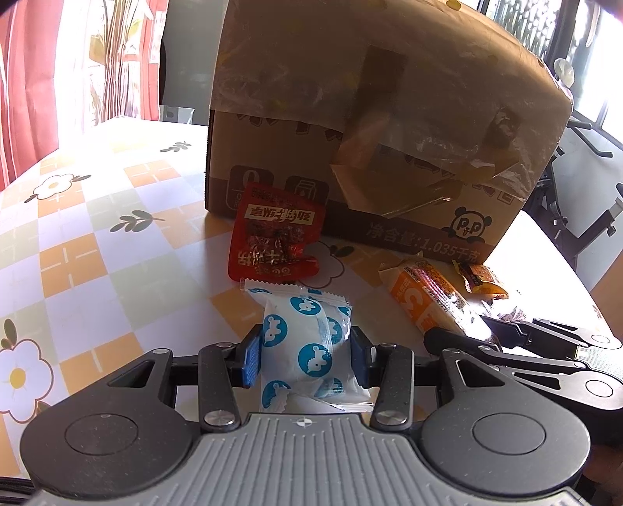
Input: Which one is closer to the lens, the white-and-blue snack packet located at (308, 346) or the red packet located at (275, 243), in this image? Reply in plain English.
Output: The white-and-blue snack packet, I think.
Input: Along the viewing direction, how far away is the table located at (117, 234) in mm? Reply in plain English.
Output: About 204 mm from the camera.
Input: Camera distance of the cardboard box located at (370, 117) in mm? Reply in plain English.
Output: The depth is 180 mm.
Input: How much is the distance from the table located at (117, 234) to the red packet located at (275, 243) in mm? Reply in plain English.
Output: Roughly 134 mm in a straight line.
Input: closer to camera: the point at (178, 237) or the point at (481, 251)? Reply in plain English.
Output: The point at (178, 237).
